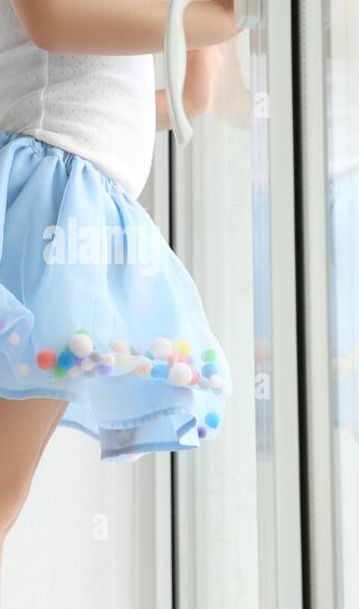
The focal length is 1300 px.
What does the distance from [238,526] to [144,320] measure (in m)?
0.35

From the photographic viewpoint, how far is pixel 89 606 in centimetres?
139

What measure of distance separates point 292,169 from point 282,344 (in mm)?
121

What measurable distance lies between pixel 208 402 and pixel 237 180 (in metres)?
0.34

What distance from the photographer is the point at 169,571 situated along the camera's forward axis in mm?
1389

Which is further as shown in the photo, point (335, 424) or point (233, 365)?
point (233, 365)

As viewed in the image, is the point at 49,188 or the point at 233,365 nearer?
the point at 49,188

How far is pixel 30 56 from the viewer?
101 centimetres

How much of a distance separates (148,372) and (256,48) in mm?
244

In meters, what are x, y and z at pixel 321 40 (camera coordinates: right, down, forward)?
(0.09, -0.17, 0.87)

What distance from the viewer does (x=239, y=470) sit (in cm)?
120

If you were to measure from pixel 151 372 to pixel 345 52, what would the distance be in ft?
0.82

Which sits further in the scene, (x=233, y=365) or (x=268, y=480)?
(x=233, y=365)

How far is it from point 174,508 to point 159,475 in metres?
0.04

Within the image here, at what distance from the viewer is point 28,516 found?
1377 mm

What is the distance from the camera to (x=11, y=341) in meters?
0.88

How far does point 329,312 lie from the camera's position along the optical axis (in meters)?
0.86

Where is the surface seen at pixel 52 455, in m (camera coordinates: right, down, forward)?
(-0.14, 0.16, 1.39)

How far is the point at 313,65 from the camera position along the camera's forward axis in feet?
2.88

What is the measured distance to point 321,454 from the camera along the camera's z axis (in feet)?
2.83

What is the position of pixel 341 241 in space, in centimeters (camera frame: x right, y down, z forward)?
(10, -4, 84)
